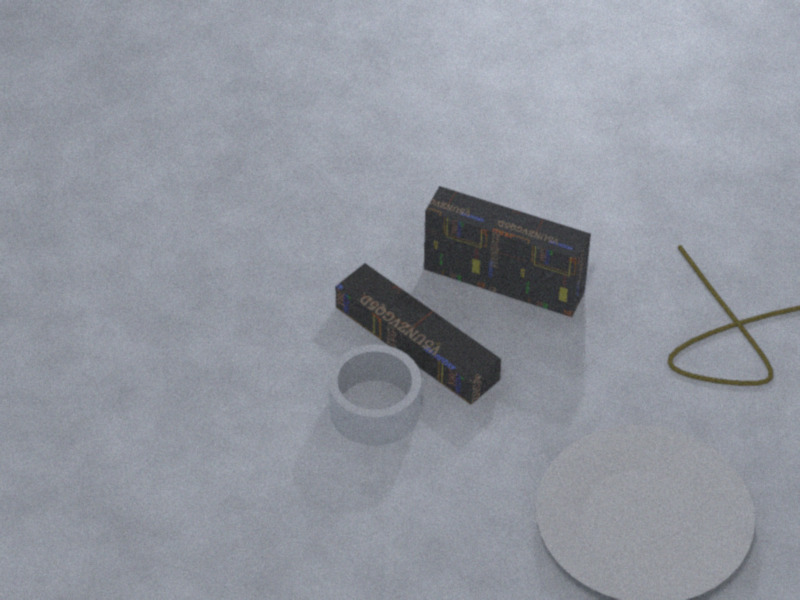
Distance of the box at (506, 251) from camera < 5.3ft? No.
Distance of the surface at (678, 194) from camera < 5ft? No.
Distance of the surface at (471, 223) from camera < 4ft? No.
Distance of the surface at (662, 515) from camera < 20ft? Yes.
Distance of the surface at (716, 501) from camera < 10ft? Yes.
